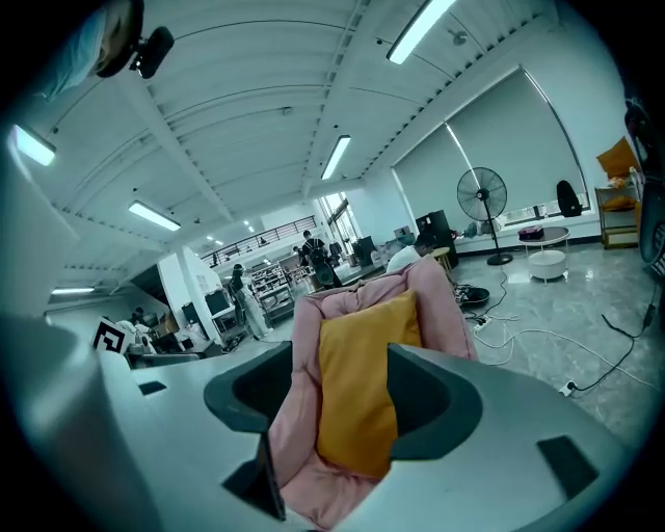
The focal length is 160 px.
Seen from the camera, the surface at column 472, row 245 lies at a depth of 2.442 m.
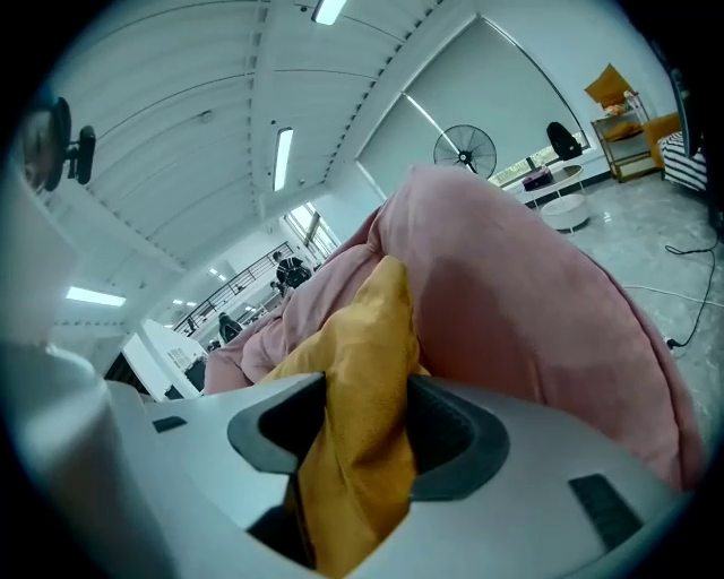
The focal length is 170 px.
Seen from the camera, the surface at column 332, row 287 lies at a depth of 0.218 m.
